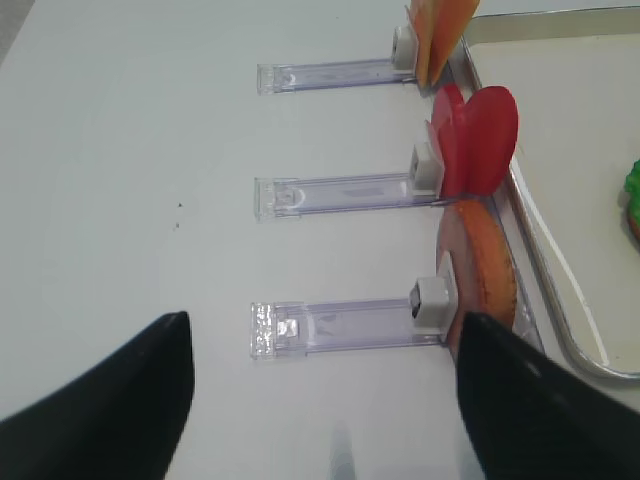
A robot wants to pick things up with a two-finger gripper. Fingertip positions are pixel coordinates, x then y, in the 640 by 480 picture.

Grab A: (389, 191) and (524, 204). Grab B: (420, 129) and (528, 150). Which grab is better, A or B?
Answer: B

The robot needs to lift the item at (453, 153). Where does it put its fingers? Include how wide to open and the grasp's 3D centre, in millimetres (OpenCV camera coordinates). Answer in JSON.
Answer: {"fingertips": [[422, 130], [527, 151]], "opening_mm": 74, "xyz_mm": [109, -55, 352]}

